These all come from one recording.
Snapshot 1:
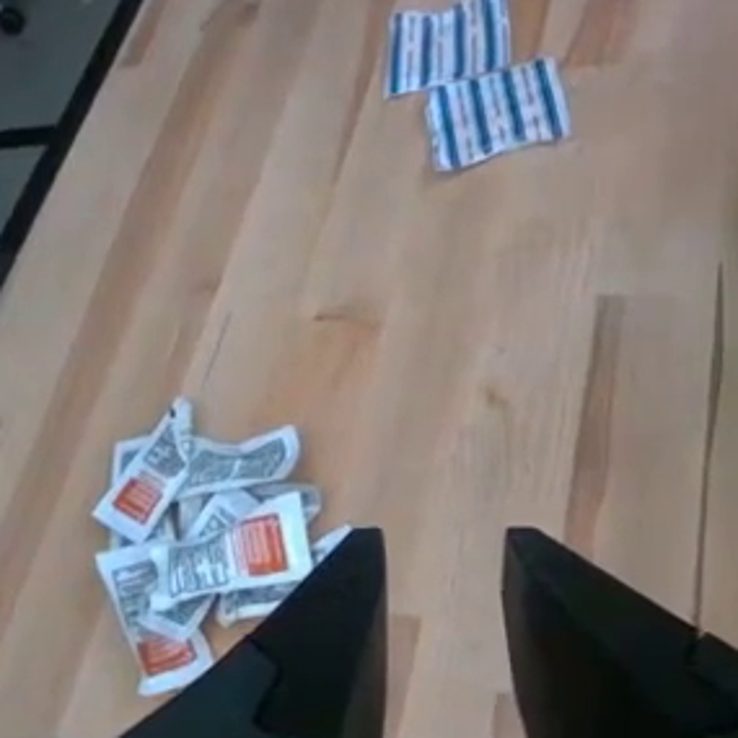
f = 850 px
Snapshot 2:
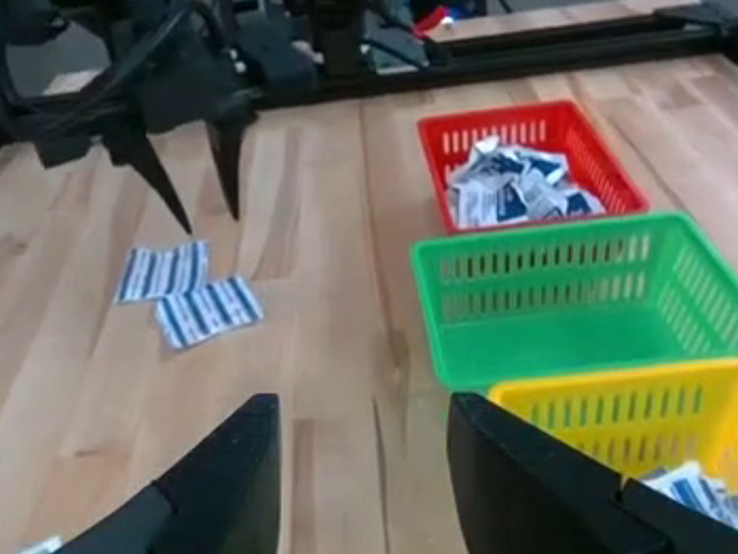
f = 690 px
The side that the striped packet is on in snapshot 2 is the left.
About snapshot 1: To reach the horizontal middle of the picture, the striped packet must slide left.
